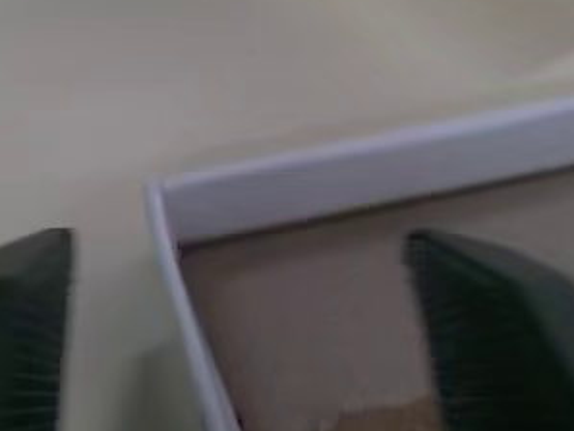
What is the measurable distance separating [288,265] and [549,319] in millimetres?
74

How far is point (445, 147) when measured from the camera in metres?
0.154

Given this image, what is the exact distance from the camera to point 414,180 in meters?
0.155

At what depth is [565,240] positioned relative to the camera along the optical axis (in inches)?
6.36

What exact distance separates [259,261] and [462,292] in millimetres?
60

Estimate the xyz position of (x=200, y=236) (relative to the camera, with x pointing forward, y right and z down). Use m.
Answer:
(0.141, -0.016, 0.004)

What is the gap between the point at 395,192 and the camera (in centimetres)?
15.5

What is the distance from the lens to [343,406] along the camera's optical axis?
5.15 inches

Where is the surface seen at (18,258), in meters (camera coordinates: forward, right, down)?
(0.083, -0.030, 0.005)

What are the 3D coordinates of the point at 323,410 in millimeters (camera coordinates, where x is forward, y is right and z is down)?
(130, 6, 33)

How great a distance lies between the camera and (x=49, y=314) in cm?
8.1

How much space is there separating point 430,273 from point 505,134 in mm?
71

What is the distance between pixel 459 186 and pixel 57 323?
3.91 inches

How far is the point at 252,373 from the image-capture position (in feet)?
0.428

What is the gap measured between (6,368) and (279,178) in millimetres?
80

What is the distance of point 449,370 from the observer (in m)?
0.093

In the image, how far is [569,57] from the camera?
0.631 ft
